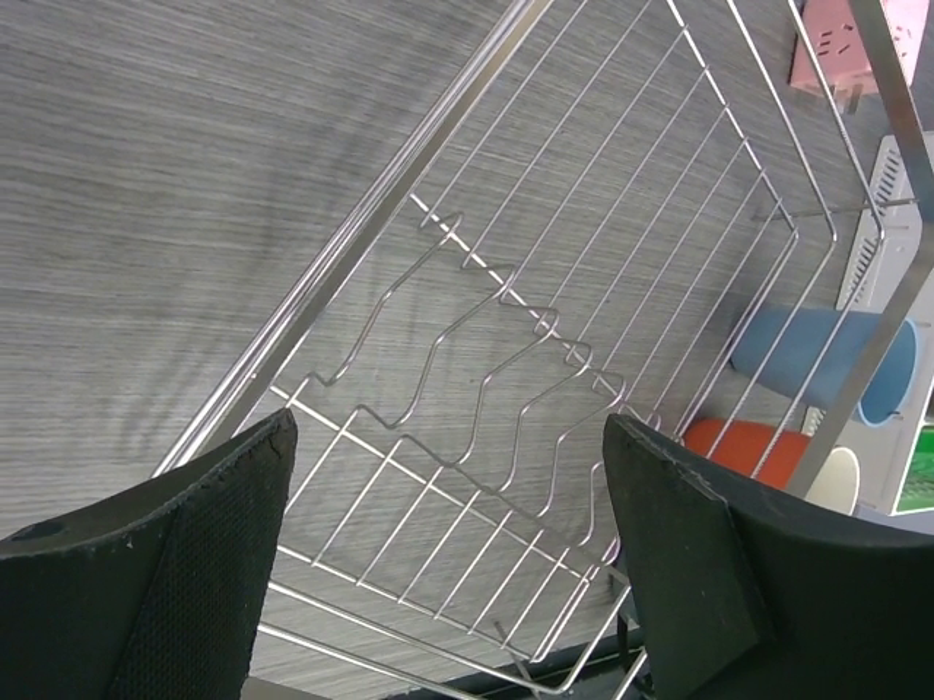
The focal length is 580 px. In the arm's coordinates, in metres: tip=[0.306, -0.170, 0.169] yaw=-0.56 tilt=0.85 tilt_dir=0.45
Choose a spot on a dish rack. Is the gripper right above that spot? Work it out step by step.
Dish rack: at (559, 261)
Going straight down, the gripper lands at: (295, 339)
Offset right in the image ≈ 0.161 m
Offset up in the image ≈ 0.035 m
Image right, in the arm's axes = (cos(yaw), sin(yaw)) = (cos(-0.56), sin(-0.56)) = (0.847, -0.531)
Image up, in the arm's axes = (-sin(yaw), cos(yaw)) = (0.531, 0.847)
Move = offset right * image right + offset up * image up = 0.161 * (0.847, -0.531) + 0.035 * (0.531, 0.847) = (0.155, -0.056) m
New position = tip + move = (0.306, -0.170) + (0.155, -0.056) = (0.461, -0.226) m
Length of the move = sqrt(0.155^2 + (-0.056)^2) = 0.165 m
Lined up (within 0.02 m)? 0.165 >= 0.02, so no
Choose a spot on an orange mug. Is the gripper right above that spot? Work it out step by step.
Orange mug: at (745, 444)
Going straight down, the gripper lands at: (295, 339)
Offset right in the image ≈ 0.302 m
Offset up in the image ≈ -0.095 m
Image right, in the arm's axes = (cos(yaw), sin(yaw)) = (cos(-0.56), sin(-0.56)) = (0.847, -0.531)
Image up, in the arm's axes = (-sin(yaw), cos(yaw)) = (0.531, 0.847)
Move = offset right * image right + offset up * image up = 0.302 * (0.847, -0.531) + (-0.095) * (0.531, 0.847) = (0.205, -0.241) m
New position = tip + move = (0.306, -0.170) + (0.205, -0.241) = (0.511, -0.411) m
Length of the move = sqrt(0.205^2 + (-0.241)^2) = 0.316 m
Lined up (within 0.02 m)? 0.316 >= 0.02, so no
